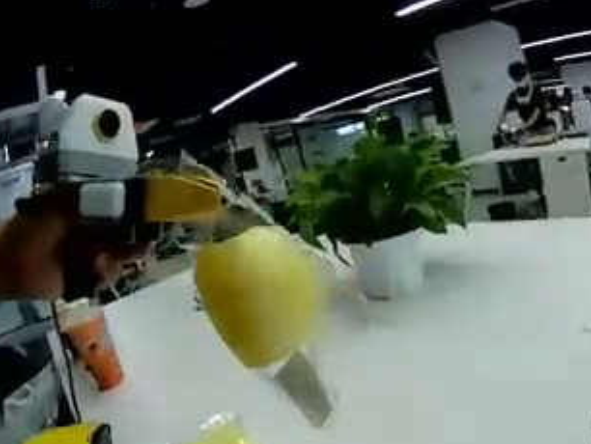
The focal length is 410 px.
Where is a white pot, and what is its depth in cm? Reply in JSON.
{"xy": [387, 265], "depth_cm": 79.4}
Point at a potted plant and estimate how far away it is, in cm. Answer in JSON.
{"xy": [371, 199], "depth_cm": 72.2}
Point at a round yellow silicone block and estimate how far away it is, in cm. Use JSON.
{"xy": [263, 290], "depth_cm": 20.5}
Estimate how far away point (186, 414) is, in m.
0.562
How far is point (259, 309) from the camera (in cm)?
20.7
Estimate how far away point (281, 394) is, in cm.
57.2
